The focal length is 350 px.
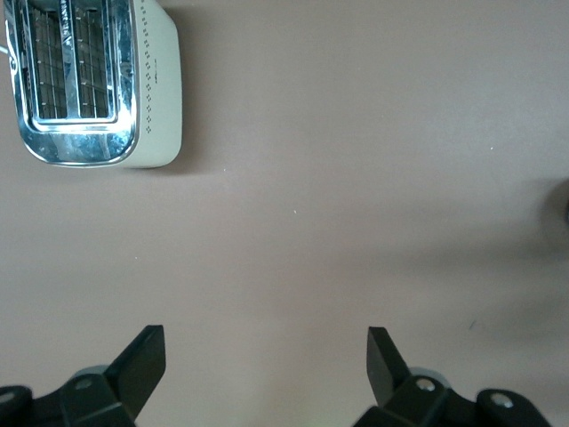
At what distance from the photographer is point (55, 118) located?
43.1cm

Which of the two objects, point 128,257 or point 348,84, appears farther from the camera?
point 128,257

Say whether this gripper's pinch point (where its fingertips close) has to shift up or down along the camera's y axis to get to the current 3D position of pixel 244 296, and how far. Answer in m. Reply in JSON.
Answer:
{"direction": "down", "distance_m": 0.080}

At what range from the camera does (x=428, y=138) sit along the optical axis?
0.56 m

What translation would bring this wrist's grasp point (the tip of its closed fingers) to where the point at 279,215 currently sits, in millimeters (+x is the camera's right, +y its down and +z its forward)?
(-3, -65, 429)

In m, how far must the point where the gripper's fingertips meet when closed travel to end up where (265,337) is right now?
0.49

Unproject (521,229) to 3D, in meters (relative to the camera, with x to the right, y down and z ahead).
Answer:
(0.396, 0.020, 0.578)

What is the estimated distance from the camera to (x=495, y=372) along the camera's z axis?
616mm

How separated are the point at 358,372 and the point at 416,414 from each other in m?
0.59

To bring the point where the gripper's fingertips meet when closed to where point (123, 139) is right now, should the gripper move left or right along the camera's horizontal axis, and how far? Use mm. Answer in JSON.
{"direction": "left", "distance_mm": 190}

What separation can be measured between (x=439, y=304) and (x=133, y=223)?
1.830 feet

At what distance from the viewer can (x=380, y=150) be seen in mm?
570

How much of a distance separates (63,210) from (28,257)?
0.375ft

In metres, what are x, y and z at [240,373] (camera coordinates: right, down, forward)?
(-0.087, 0.290, 0.638)

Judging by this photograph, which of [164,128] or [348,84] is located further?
[348,84]

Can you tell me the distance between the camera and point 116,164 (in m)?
0.43

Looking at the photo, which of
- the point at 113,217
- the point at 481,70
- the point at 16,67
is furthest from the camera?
the point at 113,217

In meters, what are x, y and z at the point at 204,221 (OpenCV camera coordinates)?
(-0.143, 0.006, 0.601)

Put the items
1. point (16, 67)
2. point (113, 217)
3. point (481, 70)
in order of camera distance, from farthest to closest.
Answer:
point (113, 217) > point (481, 70) > point (16, 67)

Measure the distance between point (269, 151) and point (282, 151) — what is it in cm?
2.1

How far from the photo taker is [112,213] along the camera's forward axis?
60.6 cm

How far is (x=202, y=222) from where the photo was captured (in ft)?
1.97

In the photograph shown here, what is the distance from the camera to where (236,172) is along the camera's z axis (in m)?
0.59

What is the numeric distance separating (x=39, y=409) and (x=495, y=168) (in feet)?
2.10

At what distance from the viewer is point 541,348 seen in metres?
0.61

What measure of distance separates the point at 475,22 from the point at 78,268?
0.79 m
